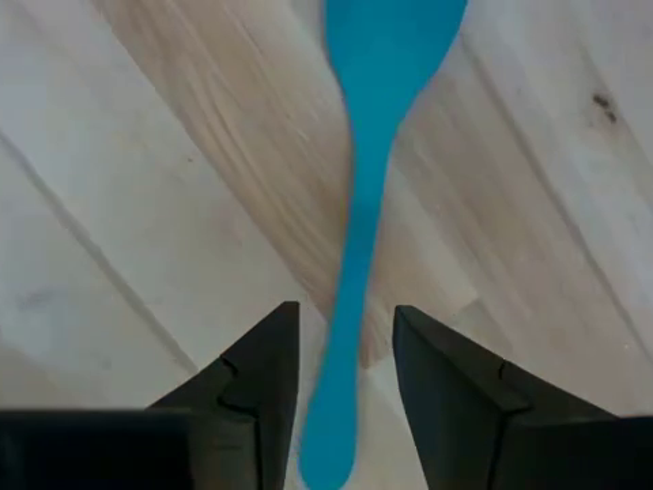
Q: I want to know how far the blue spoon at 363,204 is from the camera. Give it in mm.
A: about 130 millimeters
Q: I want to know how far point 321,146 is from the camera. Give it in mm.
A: about 128 millimeters
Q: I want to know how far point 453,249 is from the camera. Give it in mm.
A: about 137 millimeters
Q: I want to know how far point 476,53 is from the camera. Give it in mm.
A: about 125 millimeters
